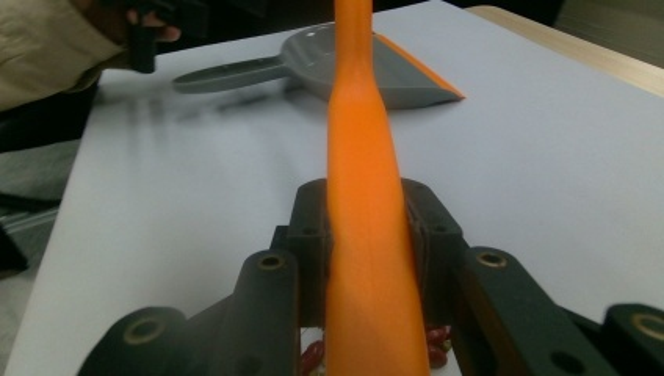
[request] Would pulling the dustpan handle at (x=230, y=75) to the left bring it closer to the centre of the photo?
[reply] no
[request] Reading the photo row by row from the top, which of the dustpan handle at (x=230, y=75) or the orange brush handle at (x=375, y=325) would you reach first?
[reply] the dustpan handle
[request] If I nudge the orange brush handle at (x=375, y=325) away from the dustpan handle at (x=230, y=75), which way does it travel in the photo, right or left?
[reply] right
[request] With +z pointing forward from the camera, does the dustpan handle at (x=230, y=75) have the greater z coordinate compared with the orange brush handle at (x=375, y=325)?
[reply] yes
